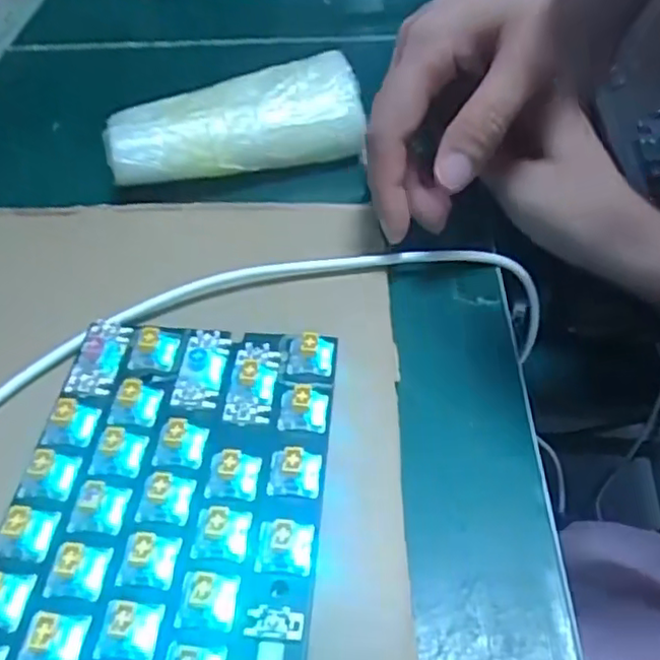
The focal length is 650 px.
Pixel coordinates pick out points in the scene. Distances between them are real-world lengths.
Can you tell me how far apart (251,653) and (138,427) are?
0.082 metres

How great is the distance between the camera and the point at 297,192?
347 mm

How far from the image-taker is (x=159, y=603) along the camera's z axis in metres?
0.180

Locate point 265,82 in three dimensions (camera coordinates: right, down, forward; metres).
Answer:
(-0.033, -0.126, 0.335)

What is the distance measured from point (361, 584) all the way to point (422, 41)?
0.627ft

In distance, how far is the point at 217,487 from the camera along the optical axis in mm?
203

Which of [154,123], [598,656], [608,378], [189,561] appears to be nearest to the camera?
[189,561]

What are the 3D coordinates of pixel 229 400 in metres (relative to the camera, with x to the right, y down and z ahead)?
(-0.034, 0.024, 0.226)

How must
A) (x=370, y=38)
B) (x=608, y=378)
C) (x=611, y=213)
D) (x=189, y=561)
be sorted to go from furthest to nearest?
(x=608, y=378), (x=370, y=38), (x=611, y=213), (x=189, y=561)

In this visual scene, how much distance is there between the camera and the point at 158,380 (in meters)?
0.234

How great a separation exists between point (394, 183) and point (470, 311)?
6.1cm

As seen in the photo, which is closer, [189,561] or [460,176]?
[189,561]

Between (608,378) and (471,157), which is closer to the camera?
(471,157)

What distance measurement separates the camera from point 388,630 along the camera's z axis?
0.190m

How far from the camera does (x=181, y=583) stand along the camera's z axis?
0.184 metres

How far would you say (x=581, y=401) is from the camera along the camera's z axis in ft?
1.972

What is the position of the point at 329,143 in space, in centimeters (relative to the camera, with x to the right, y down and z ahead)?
(0.0, -9.4, 33.2)

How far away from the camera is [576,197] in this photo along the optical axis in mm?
272

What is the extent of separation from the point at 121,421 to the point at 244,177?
159mm

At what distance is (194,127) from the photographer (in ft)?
1.042

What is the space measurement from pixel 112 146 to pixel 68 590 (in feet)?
0.699

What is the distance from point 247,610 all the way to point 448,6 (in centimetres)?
22.1

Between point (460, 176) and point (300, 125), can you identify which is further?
point (300, 125)
